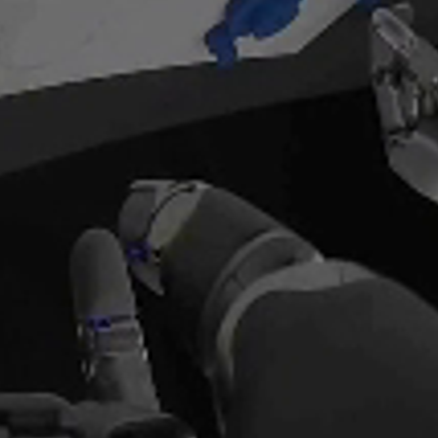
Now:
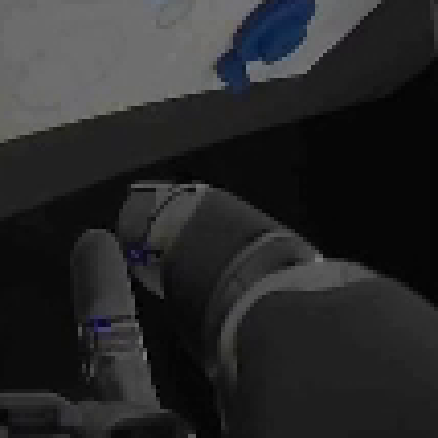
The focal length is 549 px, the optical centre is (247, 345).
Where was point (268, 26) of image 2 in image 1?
[260, 0]
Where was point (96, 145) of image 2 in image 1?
[78, 111]
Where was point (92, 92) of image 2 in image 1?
[75, 54]
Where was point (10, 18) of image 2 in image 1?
out of view
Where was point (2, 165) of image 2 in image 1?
out of view
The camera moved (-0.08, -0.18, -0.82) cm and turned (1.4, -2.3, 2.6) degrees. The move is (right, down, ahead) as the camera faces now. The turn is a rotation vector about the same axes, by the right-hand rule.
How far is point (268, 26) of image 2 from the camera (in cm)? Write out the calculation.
Match in image 1: (260, 0)
Lens distortion: too large to triangulate
Depth by eye ≈ 33.0 cm
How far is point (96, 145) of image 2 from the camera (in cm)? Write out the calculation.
Match in image 1: (78, 111)
Lens distortion: too large to triangulate
Depth by eye ≈ 37.6 cm
